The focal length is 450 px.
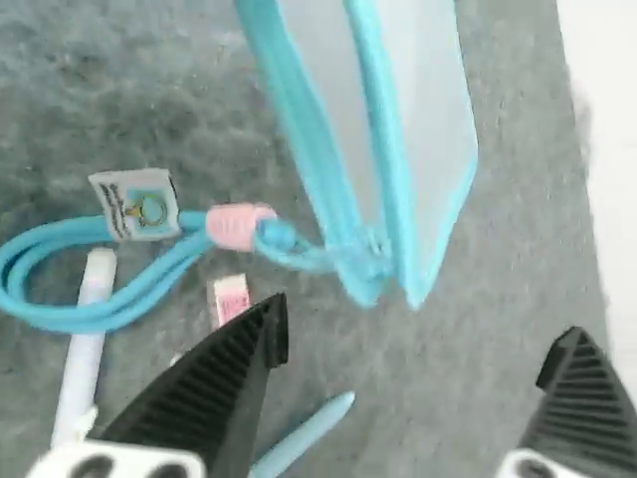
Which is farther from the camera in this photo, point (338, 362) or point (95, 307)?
point (338, 362)

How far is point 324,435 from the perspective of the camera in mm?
240

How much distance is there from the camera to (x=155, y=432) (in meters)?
0.08

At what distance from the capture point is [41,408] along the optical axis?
7.00 inches

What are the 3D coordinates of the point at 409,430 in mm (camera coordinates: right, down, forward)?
(49, 114, 269)

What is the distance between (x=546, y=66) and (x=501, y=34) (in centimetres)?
5.6

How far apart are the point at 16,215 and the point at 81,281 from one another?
1.39 inches

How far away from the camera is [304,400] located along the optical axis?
0.24 m

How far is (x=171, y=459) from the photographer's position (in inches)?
2.87

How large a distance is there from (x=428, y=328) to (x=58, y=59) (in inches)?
9.42

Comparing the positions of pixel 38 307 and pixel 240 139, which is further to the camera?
pixel 240 139

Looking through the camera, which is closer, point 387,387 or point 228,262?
point 228,262

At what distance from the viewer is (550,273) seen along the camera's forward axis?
35.3cm

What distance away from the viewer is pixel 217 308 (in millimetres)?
209

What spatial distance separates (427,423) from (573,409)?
209 millimetres

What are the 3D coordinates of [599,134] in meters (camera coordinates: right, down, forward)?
(0.235, -0.090, 0.388)

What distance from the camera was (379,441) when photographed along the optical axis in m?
0.26

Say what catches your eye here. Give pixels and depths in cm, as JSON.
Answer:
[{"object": "pink eraser", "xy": [230, 297], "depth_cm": 21.1}, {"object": "pink bead", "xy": [234, 224], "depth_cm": 17.8}, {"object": "white pen", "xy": [83, 349], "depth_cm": 18.2}, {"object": "small printed tag", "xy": [140, 204], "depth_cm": 19.7}]
